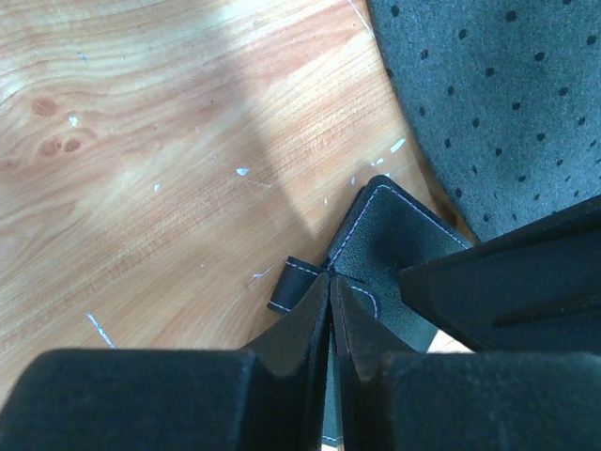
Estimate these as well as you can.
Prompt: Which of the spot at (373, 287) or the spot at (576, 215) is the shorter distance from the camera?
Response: The spot at (576, 215)

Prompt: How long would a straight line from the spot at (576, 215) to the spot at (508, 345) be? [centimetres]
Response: ~3.9 centimetres

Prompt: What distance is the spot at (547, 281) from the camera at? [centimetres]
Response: ~10.6 centimetres

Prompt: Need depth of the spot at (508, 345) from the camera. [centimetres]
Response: ~10.8 centimetres

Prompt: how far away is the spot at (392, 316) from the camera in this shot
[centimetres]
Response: ~16.8 centimetres

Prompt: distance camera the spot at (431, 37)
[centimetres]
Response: ~16.1 centimetres

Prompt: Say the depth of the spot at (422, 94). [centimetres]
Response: ~16.8 centimetres

